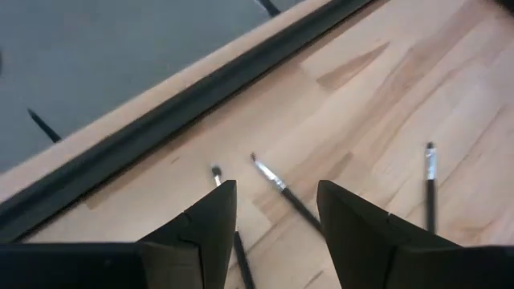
In this camera frame, the fingers aim at the thin dark paintbrush handle at pixel [287, 193] once they move down.
From the fingertips, the distance to the silver ferrule at pixel [271, 177] comes to 8.6 cm.
To line the gripper up with the thin dark paintbrush handle at pixel [287, 193], it needs to move 1.1 cm right.
